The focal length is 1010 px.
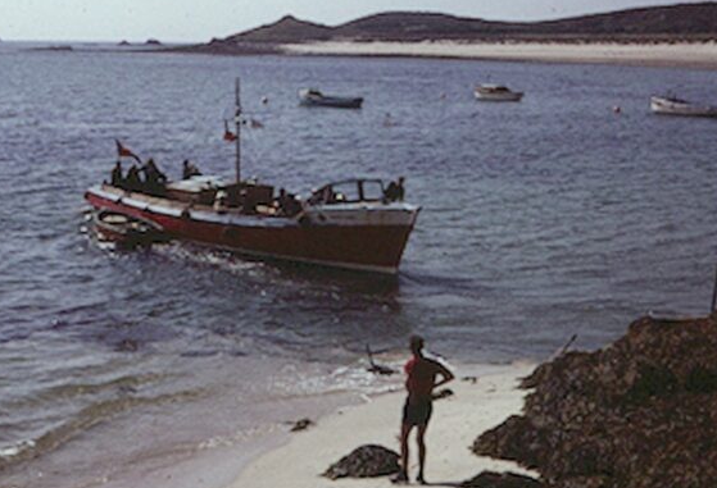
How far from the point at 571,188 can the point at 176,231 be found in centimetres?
1886

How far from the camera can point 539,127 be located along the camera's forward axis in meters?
71.0

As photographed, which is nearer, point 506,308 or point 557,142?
point 506,308

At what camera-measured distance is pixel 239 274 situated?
88.1ft

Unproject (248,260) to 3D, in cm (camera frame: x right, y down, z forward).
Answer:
(-308, 47, 2822)

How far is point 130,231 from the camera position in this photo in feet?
97.4

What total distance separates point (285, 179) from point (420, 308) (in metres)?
22.1

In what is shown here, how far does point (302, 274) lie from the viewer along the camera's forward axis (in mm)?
26914

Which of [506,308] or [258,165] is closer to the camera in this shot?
[506,308]

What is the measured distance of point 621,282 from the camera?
25.8 metres

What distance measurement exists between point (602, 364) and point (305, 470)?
3959 mm

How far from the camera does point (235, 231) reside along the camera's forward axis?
92.9 feet

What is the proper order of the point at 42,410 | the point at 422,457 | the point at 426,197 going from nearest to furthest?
the point at 422,457 < the point at 42,410 < the point at 426,197

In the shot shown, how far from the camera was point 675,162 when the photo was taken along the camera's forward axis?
172ft

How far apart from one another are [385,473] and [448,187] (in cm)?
3105

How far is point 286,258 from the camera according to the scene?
27.8 metres

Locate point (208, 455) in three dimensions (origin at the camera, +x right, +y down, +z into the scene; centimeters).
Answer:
(-213, 300, 1435)

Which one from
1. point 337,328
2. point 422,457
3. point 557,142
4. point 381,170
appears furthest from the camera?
point 557,142

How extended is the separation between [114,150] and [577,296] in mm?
36430

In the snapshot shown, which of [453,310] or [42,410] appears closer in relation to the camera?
[42,410]

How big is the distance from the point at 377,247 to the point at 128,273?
6699 mm

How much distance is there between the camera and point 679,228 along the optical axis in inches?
1320

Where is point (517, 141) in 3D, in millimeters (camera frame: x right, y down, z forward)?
(9605, -6209, 61523)
